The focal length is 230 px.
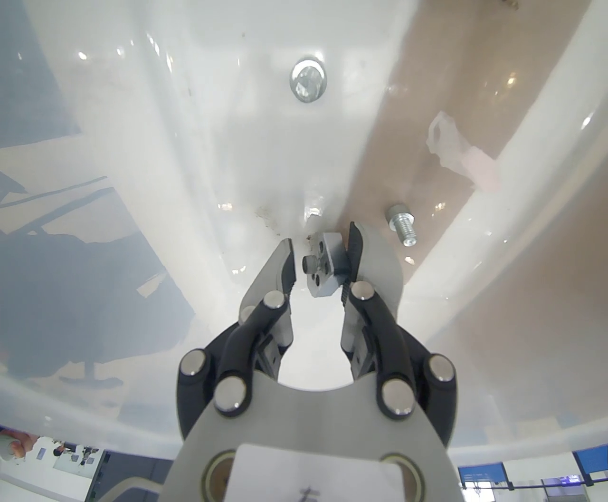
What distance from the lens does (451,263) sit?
0.501ft

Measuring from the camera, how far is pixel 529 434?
107 mm

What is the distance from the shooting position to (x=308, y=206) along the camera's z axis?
4.72 inches

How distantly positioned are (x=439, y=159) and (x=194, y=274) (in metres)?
0.160

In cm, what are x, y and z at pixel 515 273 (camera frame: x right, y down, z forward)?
(13.2, 2.1, 14.7)

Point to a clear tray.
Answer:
(204, 143)

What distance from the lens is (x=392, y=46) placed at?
7.5cm

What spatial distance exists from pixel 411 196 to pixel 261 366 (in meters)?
0.102

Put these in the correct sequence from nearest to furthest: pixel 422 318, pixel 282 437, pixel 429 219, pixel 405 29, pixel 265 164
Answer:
pixel 282 437, pixel 405 29, pixel 265 164, pixel 429 219, pixel 422 318

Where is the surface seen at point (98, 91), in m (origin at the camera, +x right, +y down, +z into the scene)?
(-0.082, -0.056, 0.077)

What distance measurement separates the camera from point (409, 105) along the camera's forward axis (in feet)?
0.287

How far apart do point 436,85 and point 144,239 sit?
0.535 ft

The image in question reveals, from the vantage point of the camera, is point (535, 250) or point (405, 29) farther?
point (535, 250)

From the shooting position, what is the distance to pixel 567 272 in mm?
115

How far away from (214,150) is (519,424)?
20.7cm

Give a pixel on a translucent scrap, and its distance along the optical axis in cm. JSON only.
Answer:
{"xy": [459, 151], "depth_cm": 10.0}

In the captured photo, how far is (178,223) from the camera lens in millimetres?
123

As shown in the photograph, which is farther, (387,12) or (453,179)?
(453,179)

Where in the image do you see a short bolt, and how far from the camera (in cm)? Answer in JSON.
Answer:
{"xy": [402, 224], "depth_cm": 11.5}

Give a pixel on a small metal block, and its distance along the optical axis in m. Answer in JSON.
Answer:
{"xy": [323, 275], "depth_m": 0.117}

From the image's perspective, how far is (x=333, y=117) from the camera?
0.090 metres
